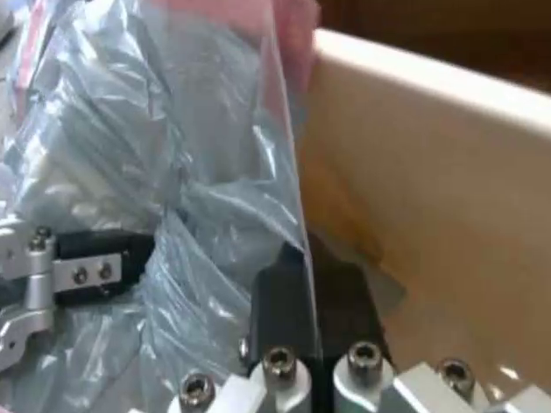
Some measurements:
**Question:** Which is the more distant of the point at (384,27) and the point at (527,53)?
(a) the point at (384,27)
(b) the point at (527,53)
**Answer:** a

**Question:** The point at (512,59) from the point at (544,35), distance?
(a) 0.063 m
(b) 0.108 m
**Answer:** a

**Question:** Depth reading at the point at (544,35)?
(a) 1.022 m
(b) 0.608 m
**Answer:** b

